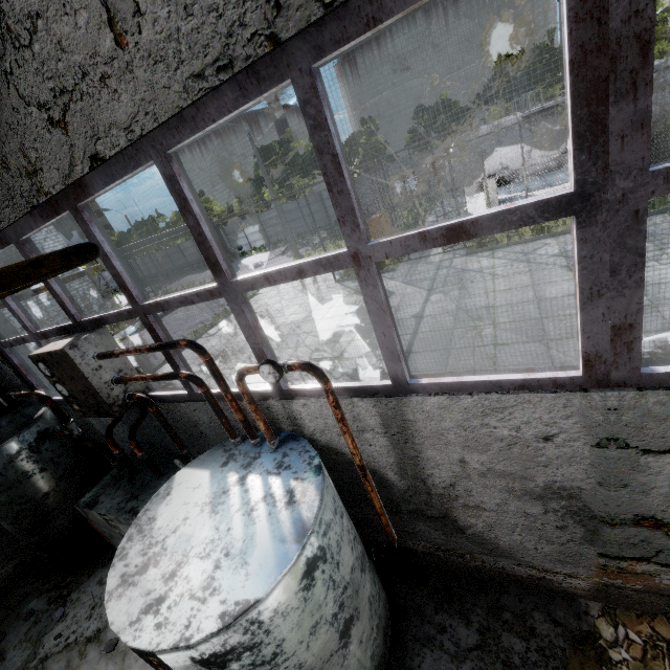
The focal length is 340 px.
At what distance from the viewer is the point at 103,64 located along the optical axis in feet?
7.49

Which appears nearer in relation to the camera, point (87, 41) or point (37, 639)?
point (87, 41)

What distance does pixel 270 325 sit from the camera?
1427cm

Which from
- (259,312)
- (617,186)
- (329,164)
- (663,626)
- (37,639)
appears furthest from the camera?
(259,312)

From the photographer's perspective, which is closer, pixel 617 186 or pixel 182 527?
pixel 617 186

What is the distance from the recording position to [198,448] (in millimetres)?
4668

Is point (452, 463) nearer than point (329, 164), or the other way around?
point (329, 164)

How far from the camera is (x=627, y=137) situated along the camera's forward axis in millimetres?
1565

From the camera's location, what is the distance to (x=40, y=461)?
526 centimetres

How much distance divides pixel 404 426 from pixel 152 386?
1231 cm

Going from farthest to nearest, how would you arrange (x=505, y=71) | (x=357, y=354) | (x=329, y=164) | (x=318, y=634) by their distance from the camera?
(x=505, y=71) → (x=357, y=354) → (x=318, y=634) → (x=329, y=164)

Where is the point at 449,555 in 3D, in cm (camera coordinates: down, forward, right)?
(248, 377, 129)

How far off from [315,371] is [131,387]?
2946mm

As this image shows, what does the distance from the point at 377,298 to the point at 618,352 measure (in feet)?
5.04

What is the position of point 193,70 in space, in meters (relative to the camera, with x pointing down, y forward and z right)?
(-1.65, 2.09, -0.88)

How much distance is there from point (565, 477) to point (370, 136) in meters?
40.2

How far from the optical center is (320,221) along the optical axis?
37.2 m

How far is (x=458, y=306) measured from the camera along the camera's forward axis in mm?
9914

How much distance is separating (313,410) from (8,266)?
247 cm

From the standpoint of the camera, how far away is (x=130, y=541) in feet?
10.0

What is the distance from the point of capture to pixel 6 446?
496 cm

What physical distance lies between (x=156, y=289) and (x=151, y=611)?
43479mm

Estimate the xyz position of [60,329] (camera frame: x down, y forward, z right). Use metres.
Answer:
(-0.08, 4.45, -3.65)
